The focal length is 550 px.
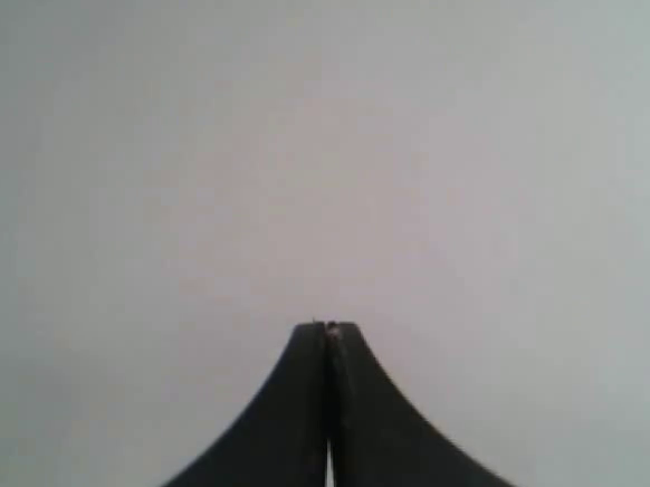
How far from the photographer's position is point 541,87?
37.4cm

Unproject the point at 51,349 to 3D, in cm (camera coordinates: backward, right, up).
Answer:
(-41.5, -20.3, -7.8)

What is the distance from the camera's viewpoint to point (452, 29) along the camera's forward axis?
1.242 feet

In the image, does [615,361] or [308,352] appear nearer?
[308,352]

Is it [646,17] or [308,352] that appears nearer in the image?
[308,352]

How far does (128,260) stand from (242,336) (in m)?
0.101

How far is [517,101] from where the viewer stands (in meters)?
0.375

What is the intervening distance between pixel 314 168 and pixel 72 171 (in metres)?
0.182

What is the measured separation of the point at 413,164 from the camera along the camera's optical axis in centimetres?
38.3

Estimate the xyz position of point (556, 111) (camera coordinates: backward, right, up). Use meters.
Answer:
(-0.373, 0.157, 0.090)

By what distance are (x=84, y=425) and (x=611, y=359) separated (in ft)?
1.225

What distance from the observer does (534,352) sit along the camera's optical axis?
379 millimetres

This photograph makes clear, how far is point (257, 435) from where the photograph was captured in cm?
7.6

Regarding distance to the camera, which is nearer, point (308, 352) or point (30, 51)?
point (308, 352)

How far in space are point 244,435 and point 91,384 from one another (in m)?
0.381

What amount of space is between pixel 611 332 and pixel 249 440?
1.185ft

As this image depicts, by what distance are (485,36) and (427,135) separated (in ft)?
0.258

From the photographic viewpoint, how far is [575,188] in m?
0.373

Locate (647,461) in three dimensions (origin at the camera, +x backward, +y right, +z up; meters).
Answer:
(-0.373, 0.211, -0.143)

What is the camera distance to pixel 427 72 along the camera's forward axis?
380 mm

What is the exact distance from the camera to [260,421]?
0.261ft
